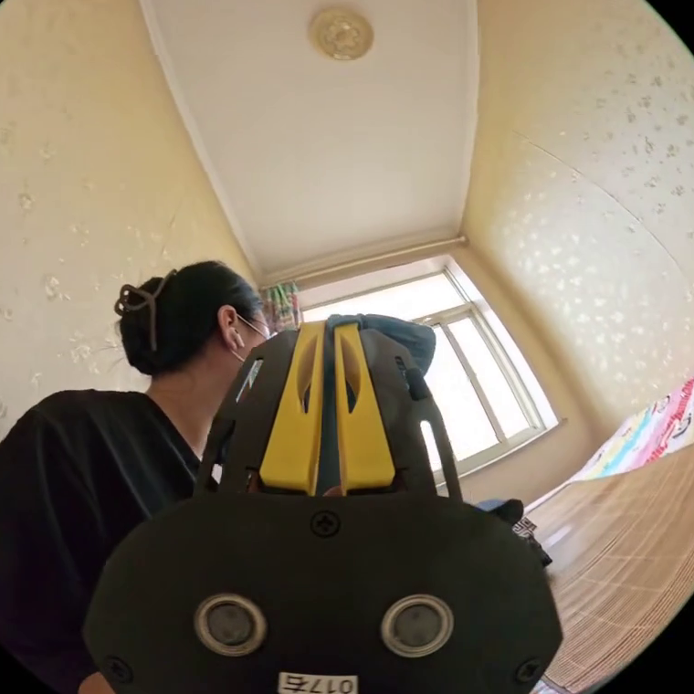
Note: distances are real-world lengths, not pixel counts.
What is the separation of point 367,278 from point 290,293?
38.44 inches

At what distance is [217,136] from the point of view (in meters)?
1.51

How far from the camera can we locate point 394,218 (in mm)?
2810

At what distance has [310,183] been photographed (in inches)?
85.79

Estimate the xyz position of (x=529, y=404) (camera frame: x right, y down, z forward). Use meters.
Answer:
(1.848, 0.601, 2.203)

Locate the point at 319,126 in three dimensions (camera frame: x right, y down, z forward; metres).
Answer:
(-0.207, -1.921, 1.710)

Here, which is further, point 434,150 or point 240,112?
point 434,150

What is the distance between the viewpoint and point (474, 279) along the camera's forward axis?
9.266 feet

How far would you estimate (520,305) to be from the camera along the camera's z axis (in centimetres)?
250.7

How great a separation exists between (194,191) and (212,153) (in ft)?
1.69

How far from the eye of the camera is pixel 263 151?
5.798 feet

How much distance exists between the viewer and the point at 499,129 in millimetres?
1700

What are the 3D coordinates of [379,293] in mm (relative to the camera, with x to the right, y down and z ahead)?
(425, -690, 3251)

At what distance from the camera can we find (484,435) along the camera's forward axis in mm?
2193

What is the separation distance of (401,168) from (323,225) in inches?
41.94

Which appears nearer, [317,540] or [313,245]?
[317,540]

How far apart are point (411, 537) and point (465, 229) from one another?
3.77 meters

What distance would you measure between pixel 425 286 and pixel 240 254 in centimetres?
232.4

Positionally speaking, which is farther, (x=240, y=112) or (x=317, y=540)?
(x=240, y=112)

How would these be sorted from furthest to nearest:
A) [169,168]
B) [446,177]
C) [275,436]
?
[446,177] > [169,168] > [275,436]

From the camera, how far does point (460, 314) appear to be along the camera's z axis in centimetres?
291.7

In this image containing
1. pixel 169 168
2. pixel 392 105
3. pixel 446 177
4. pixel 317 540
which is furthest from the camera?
pixel 446 177

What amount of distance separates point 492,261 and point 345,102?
238.8 centimetres
